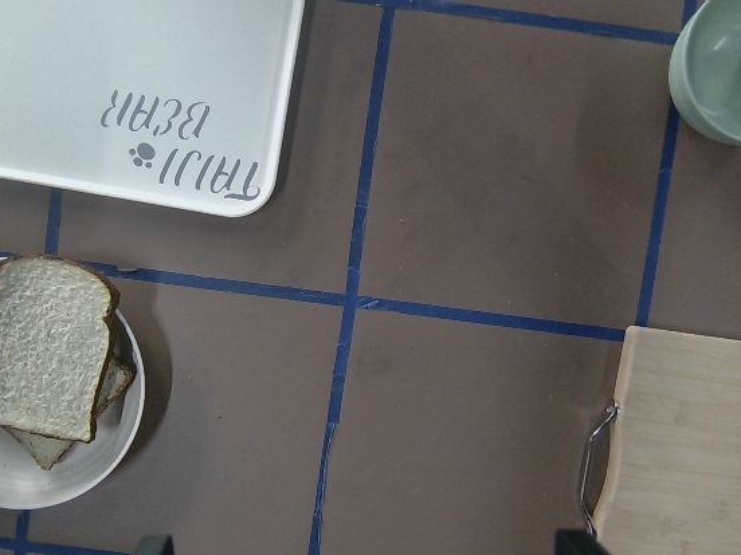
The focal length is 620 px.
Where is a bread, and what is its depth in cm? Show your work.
Location: (32, 362)
Opposite edges: (17, 430), (56, 259)
Span in pixels = √((56 − 17)² + (430 − 259)²) = 175 px
Actual span ≈ 13.4 cm
Depth = focal length × actual span ÷ span in pixels = 620 × 13.4 ÷ 175 = 47.5 cm
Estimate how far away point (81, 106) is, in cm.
49.3
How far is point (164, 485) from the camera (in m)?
0.52
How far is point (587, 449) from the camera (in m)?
0.51
